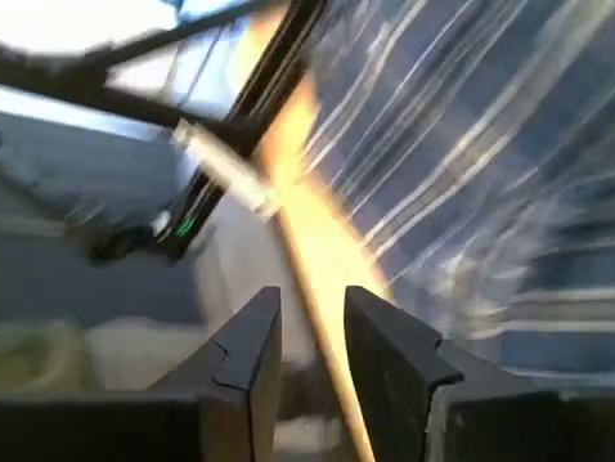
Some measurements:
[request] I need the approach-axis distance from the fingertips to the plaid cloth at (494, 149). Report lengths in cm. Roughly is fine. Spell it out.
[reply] Seventeen centimetres
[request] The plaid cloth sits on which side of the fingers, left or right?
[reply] Right
